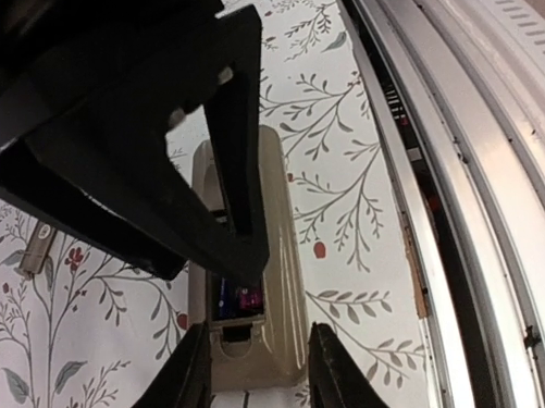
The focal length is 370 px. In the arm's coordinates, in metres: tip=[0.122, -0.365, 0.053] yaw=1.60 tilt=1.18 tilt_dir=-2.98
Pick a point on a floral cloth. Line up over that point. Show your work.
Floral cloth: at (72, 341)
Going straight down, the gripper lands at: (287, 355)
Error right in the image ≈ -0.121 m
Error up in the image ≈ 0.008 m
Image right, in the arm's axes = (cos(yaw), sin(yaw)) = (cos(1.60), sin(1.60)) = (-0.029, 1.000)
Image up, in the arm's axes = (-sin(yaw), cos(yaw)) = (-1.000, -0.029)
Move = error right · image right + error up · image up = -0.121 · (-0.029, 1.000) + 0.008 · (-1.000, -0.029) = (-0.004, -0.121) m
New position = tip + move = (0.122, -0.365) + (-0.004, -0.121) = (0.118, -0.486) m
Distance to move = √((-0.004)² + (-0.121)²) = 0.121 m
Lined up before the move (within 0.02 m)? 0.121 ≥ 0.02, so no
